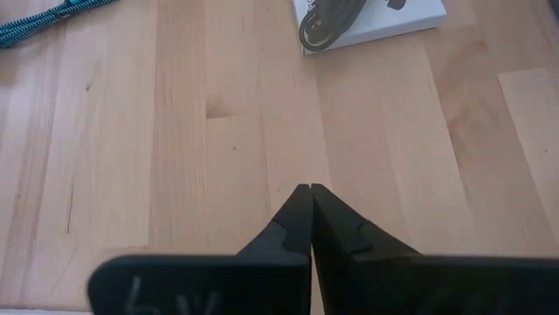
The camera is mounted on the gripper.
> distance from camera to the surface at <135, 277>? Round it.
3 centimetres
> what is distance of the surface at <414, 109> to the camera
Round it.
22 centimetres
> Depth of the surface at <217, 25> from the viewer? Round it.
26 centimetres
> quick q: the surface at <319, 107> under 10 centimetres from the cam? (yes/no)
no
